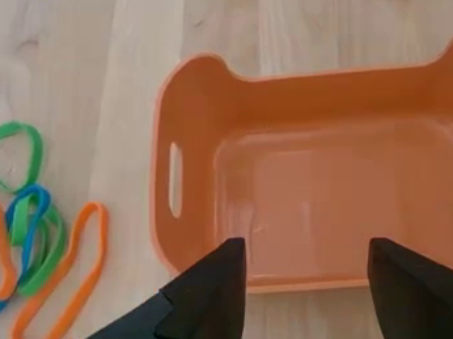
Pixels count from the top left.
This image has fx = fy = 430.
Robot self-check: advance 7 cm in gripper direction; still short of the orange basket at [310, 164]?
Yes.
